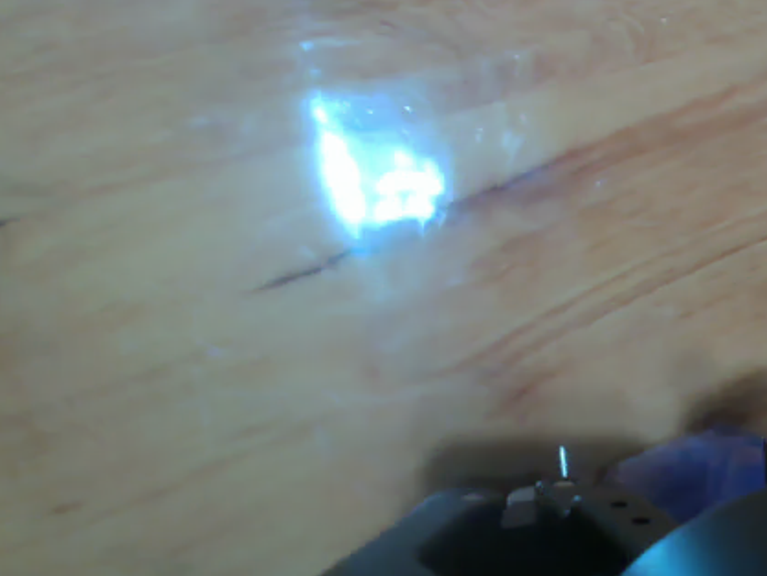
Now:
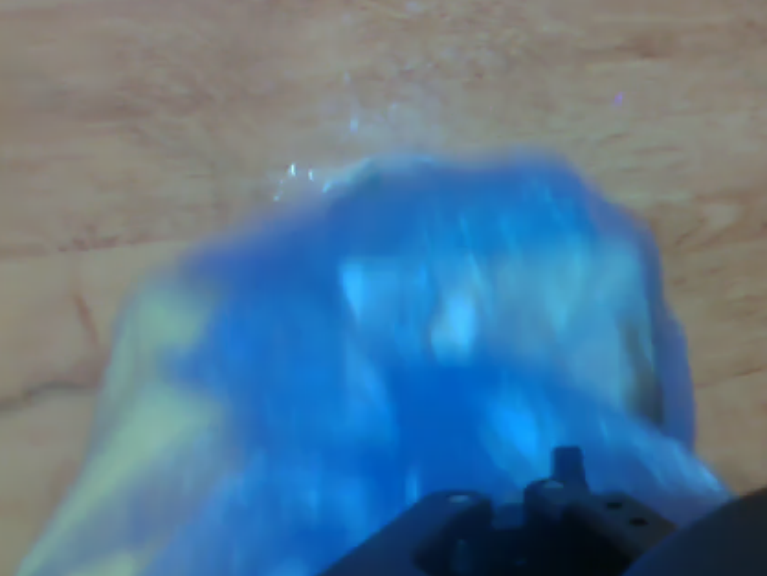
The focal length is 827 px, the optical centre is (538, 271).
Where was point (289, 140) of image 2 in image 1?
[518, 19]
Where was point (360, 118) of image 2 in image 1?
out of view
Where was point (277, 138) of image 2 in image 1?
[508, 18]
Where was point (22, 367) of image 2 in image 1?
[323, 244]
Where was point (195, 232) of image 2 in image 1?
[451, 110]
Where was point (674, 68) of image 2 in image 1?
out of view
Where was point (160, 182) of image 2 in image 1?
[413, 68]
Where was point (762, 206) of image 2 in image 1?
out of view
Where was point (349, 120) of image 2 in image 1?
out of view
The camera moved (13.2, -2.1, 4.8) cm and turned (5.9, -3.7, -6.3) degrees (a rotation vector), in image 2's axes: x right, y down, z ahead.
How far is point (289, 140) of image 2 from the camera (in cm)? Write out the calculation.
In image 1: (518, 19)
Lens distortion: small
Without the rotation = (518, 19) rotated by (-5.9, 3.7, 6.3) degrees = (594, 111)
Disparity in x = 594 - 289 = 305 px
Pixels from centre = 594 - 538 = 56 px
Depth = (focal length · move right - pixels from centre · move ahead) / disparity = (827 · 13.2 - 56 · 4.8) / 305 = (10916.4 - 268.8) / 305 = 10647.6 / 305 = 34.9 cm
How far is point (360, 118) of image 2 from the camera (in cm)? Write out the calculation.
In image 1: out of view, so can't triangulate
Depth by eye ≈ 35.6 cm
